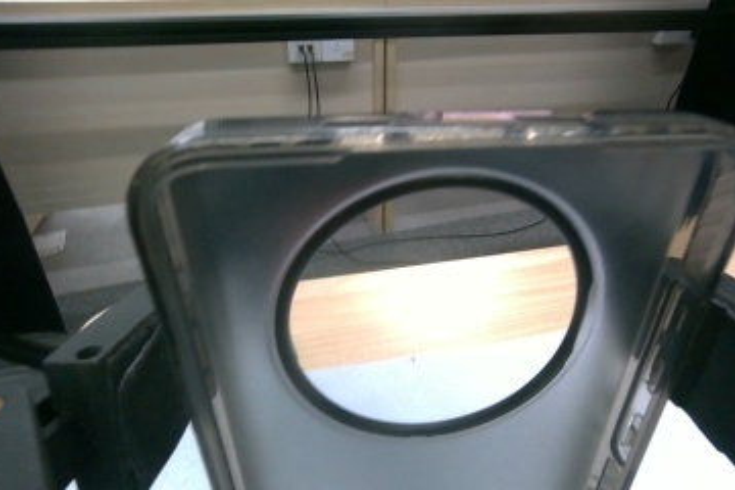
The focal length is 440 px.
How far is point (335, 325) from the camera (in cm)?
26.8
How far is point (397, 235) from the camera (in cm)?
158.9
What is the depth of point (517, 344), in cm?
24.1
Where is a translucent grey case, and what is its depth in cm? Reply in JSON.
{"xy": [642, 178], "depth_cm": 5.5}
